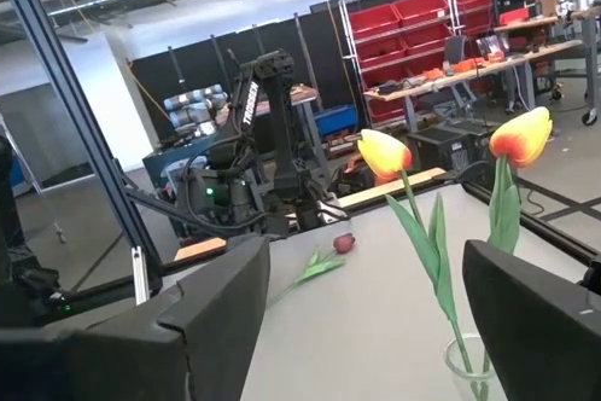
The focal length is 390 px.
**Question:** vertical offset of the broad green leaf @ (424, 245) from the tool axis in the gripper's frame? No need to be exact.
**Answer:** You'd move 10 centimetres down.

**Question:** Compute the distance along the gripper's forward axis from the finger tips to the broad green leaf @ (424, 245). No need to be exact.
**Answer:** About 17 centimetres, forward only.

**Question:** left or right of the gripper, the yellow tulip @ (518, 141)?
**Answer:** I'm going with right.

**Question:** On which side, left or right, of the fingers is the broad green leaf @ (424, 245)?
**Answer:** Pretty sure it's right.

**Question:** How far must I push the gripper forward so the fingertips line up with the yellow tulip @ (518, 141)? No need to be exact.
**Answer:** 16 centimetres along the approach axis.

